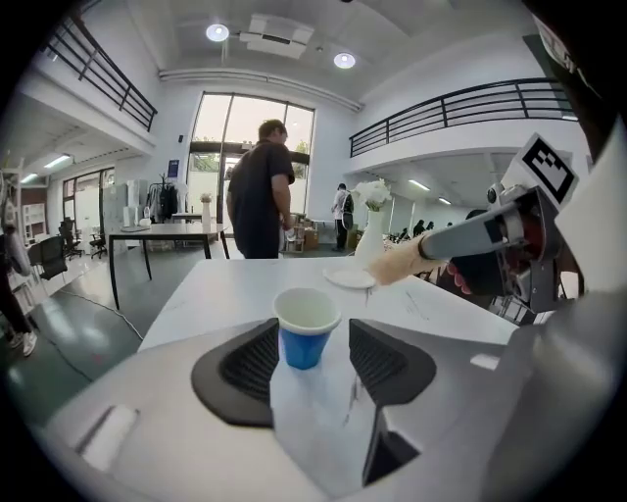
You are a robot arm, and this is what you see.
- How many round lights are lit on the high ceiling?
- There are two round lights lit on the high ceiling.
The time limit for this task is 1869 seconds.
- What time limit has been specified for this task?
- The specified time limit is 1869 seconds.
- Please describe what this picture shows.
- The picture shows a wide-angle view from a gripper with black jaws on either side of a paper cup, with a table and people in a bright, high-ceilinged room beyond.
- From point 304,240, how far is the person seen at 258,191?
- 284 cm
